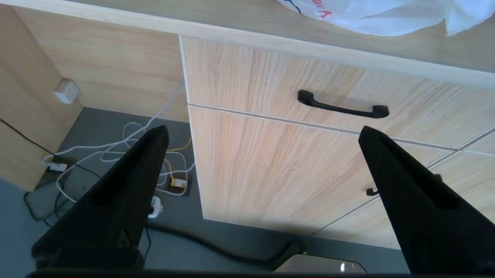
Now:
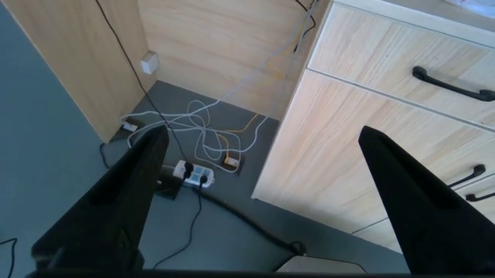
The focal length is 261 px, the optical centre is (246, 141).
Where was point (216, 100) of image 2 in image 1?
[151, 118]
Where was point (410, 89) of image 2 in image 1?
[304, 112]
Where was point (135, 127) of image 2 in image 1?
[65, 166]
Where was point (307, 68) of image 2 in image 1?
[188, 104]
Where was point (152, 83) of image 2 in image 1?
[79, 112]
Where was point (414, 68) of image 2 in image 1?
[299, 92]
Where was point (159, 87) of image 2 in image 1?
[87, 115]
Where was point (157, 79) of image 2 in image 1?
[83, 107]
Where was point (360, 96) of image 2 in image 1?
[259, 124]
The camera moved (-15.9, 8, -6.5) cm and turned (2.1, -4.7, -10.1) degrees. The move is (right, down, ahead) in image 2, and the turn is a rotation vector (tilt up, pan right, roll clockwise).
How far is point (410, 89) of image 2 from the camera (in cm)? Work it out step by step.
In image 1: (304, 112)
Lens distortion: small
Corrected for the turn = (304, 112) rotated by (-2.1, 4.7, 10.1) degrees = (330, 134)
Shift in x = 330 - 410 = -80 px
Pixels from centre = 330 - 246 = 84 px
Depth = (focal length · move right - pixels from centre · move ahead) / shift = (261 · (-15.9) - 84 · (-6.5)) / (-80) = (-4149.9 - (-546)) / (-80) = -3603.9 / (-80) = 45.0 cm
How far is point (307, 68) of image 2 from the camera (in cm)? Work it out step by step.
In image 1: (188, 104)
Lens distortion: small
Corrected for the turn = (188, 104) rotated by (-2.1, 4.7, 10.1) degrees = (217, 107)
Shift in x = 217 - 307 = -90 px
Pixels from centre = 217 - 246 = -29 px
Depth = (focal length · move right - pixels from centre · move ahead) / shift = (261 · (-15.9) - (-29) · (-6.5)) / (-90) = (-4149.9 - 188.5) / (-90) = -4338.4 / (-90) = 48.2 cm
